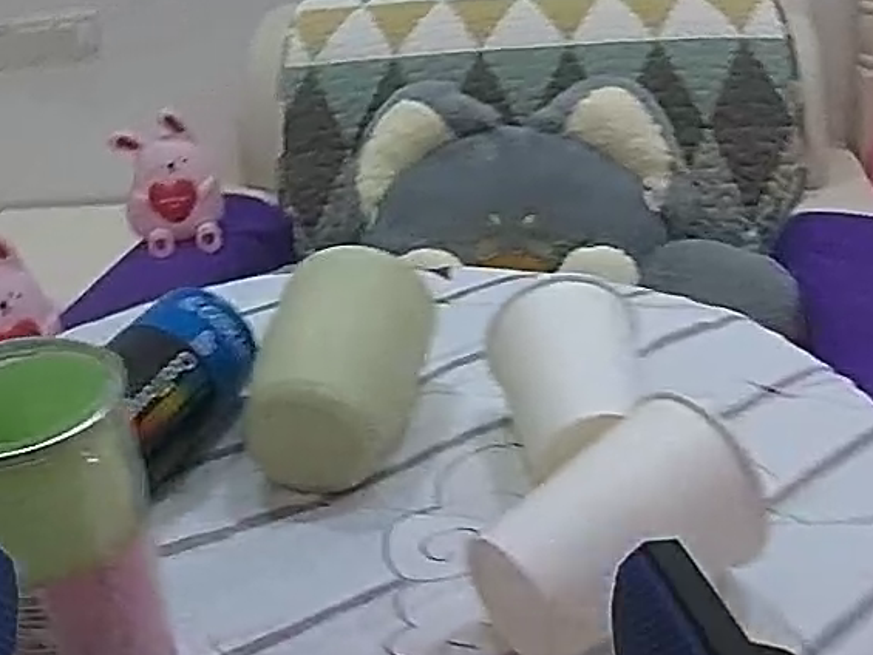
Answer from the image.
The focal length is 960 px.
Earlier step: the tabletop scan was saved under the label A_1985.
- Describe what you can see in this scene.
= A round table with a white, striped cover holds two tipped-over white cups, a pale green cylindrical container, a blue and black can-like item, and a clear cup that looks green and pink. Behind it, a large grey plush toy with cream ears rests against a patterned quilted backing. Pink toy figures sit off to the left, near some purple fabric.
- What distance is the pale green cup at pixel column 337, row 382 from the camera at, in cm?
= 38.9
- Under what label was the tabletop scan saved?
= A_1985
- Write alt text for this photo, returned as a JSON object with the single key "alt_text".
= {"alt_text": "Cups and containers on a round striped table, with a large grey plush toy and pink toy figures behind it"}
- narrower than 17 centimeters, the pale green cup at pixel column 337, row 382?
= Yes
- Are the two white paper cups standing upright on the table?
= No, both white cups are lying on their sides.
